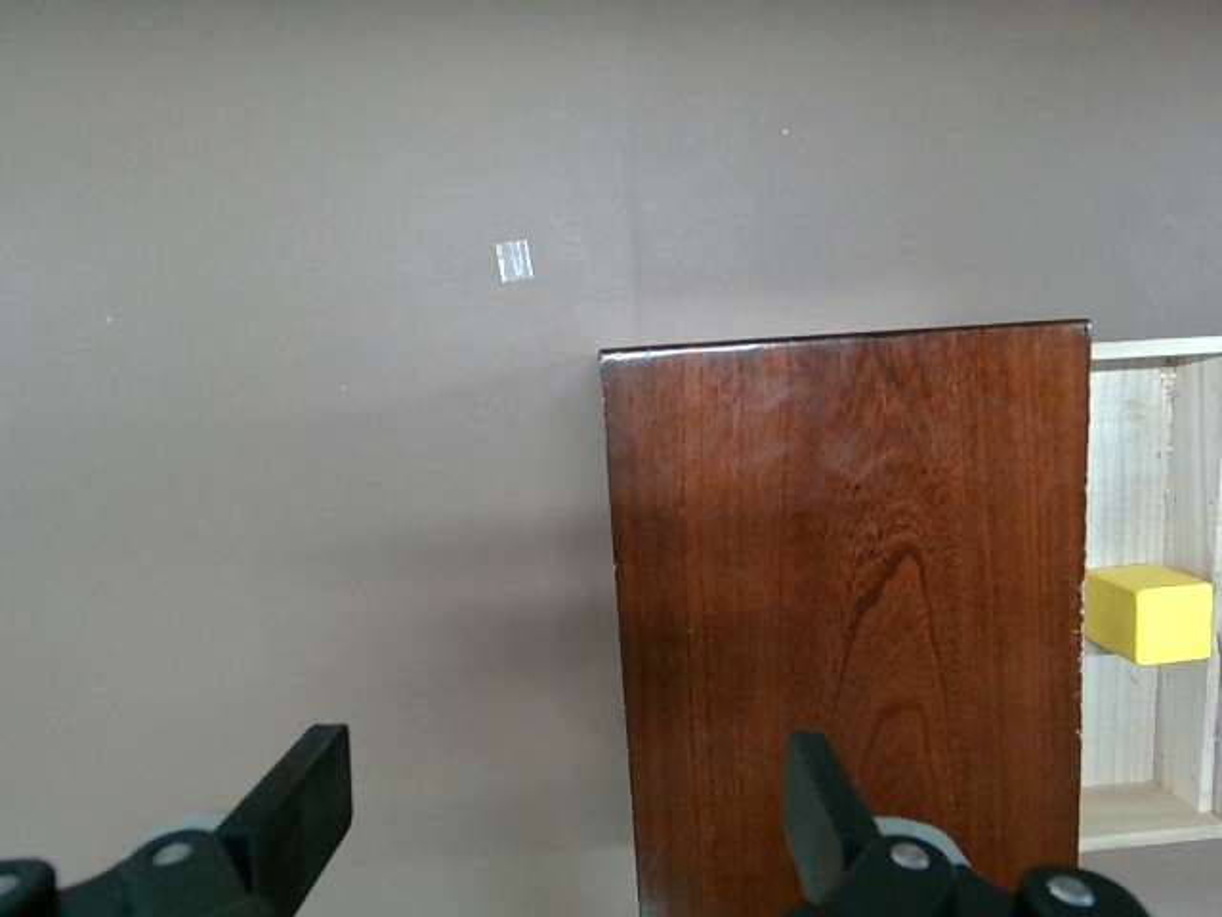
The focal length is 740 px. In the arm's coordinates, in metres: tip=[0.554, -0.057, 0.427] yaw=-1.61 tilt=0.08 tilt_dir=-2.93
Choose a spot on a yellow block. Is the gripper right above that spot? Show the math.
Yellow block: at (1148, 614)
Where the gripper would land: (593, 456)
Error right in the image ~ 0.339 m
Error up in the image ~ -0.079 m
Image right, in the arm's axes = (cos(yaw), sin(yaw)) = (cos(-1.61), sin(-1.61)) = (-0.039, -0.999)
Image up, in the arm's axes = (-sin(yaw), cos(yaw)) = (0.999, -0.039)
Move = error right * image right + error up * image up = 0.339 * (-0.039, -0.999) + (-0.079) * (0.999, -0.039) = (-0.092, -0.336) m
Target = tip + move = (0.554, -0.057) + (-0.092, -0.336) = (0.462, -0.393) m
Length of the move = sqrt((-0.092)**2 + (-0.336)**2) = 0.348 m
Lined up (within 0.02 m)? 0.348 >= 0.02, so no
